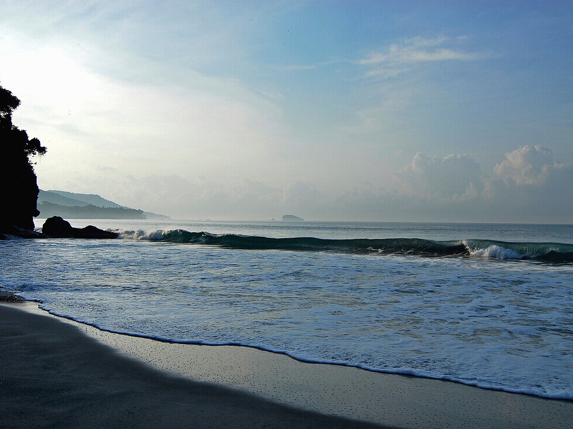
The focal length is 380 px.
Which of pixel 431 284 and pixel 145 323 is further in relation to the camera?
pixel 431 284

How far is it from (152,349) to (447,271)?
9.91m

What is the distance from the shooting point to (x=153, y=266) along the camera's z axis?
41.4 ft

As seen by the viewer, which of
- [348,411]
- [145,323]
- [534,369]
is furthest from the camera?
[145,323]

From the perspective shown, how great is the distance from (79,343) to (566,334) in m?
6.13

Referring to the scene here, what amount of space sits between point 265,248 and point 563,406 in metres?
22.0

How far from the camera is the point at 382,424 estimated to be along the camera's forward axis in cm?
264

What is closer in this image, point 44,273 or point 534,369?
point 534,369

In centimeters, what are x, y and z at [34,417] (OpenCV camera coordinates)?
(-168, 136, 261)

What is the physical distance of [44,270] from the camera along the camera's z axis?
11.1 m

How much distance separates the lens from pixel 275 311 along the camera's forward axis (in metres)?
6.26

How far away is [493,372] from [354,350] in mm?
1388

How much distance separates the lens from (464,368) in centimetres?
375

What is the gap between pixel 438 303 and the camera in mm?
6930

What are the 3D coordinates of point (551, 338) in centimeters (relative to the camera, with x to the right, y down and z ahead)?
(339, 159, 478)

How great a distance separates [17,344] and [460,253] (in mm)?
19392

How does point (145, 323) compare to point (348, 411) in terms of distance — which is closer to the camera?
point (348, 411)

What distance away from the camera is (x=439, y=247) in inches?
811

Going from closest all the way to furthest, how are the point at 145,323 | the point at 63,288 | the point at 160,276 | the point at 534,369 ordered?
the point at 534,369 → the point at 145,323 → the point at 63,288 → the point at 160,276

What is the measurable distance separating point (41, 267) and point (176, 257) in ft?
16.6

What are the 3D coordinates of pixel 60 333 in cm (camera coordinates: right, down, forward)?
(-284, 150, 492)

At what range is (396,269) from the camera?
12.3 metres

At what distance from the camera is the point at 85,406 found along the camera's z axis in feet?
9.26
